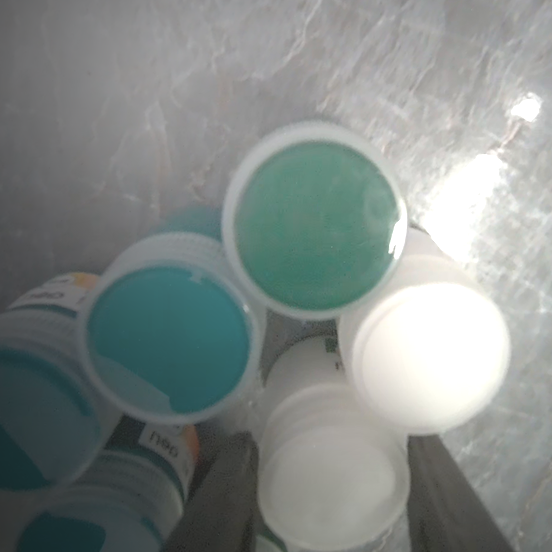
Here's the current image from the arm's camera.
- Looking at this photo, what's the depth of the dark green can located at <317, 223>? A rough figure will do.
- From the lens, the dark green can located at <317, 223> is about 7 cm away.
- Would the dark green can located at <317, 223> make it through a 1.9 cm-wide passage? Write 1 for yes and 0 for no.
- 0
